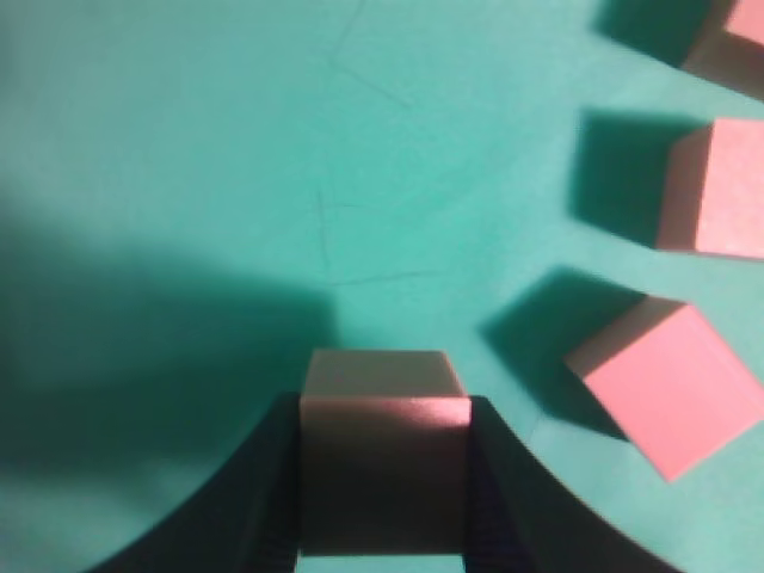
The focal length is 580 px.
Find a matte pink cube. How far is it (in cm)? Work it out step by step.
Pixel: (670, 381)
Edges: (619, 425), (722, 339)
Apparent span = √((722 - 619)² + (425 - 339)²) = 134 px
Actual span ≈ 3.0 cm
Depth = focal length × actual span / apparent span = 580 × 3.0 / 134 = 13.0 cm
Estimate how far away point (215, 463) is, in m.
0.178
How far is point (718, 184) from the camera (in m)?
0.132
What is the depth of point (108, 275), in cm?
18.3
